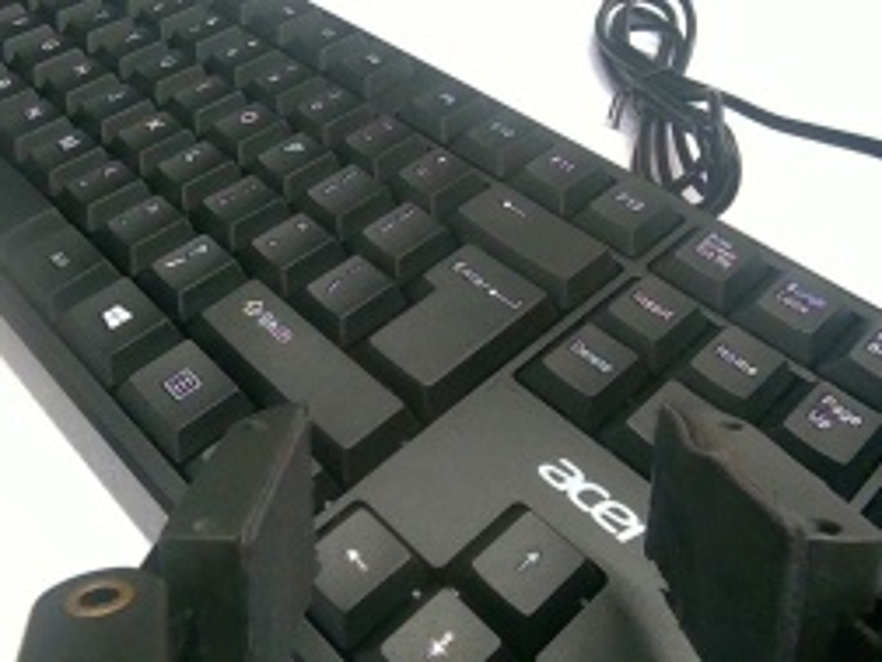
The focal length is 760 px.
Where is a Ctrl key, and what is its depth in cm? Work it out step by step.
Location: (183, 397)
Edge pixels: (149, 430), (220, 368)
Apparent span = √((220 - 149)² + (430 - 368)²) = 94 px
Actual span ≈ 1.7 cm
Depth = focal length · actual span / apparent span = 760 · 1.7 / 94 = 13.7 cm
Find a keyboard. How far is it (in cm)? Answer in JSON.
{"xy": [253, 218], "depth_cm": 16.6}
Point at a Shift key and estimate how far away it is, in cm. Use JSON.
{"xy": [278, 359], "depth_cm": 14.2}
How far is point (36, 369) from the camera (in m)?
0.164
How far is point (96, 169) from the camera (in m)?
0.178
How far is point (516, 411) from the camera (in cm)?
13.8
